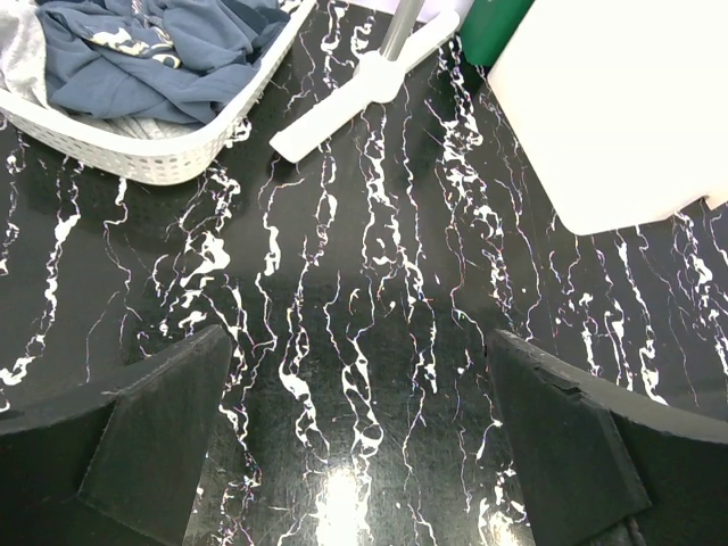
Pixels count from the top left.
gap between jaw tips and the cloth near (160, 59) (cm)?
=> 34.4 cm.
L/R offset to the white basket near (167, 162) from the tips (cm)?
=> Left: 16.6 cm.
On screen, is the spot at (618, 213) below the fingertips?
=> No.
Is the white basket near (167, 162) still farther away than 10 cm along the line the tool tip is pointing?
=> Yes.
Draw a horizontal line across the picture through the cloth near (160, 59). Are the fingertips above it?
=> No.
